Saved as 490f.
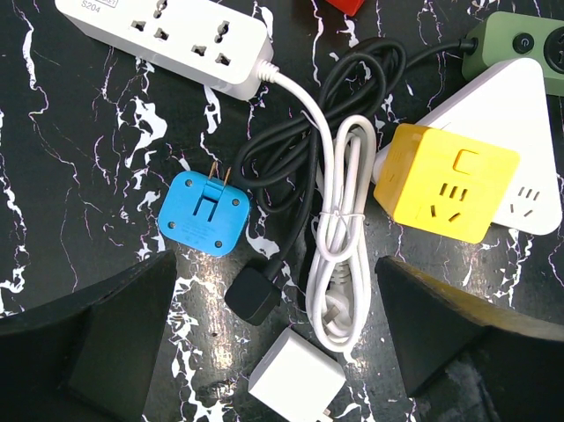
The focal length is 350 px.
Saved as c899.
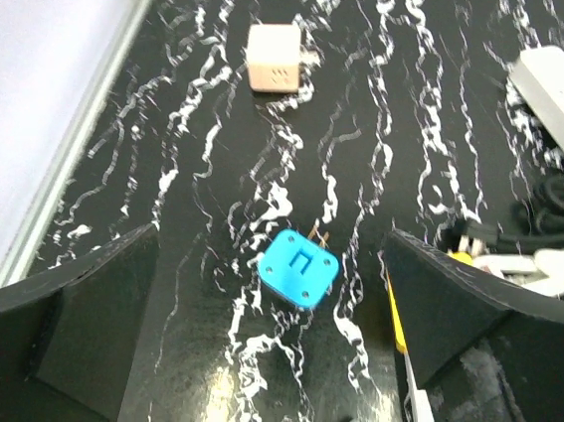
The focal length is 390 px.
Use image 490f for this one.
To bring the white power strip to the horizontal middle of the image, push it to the right.
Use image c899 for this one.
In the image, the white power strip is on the right.
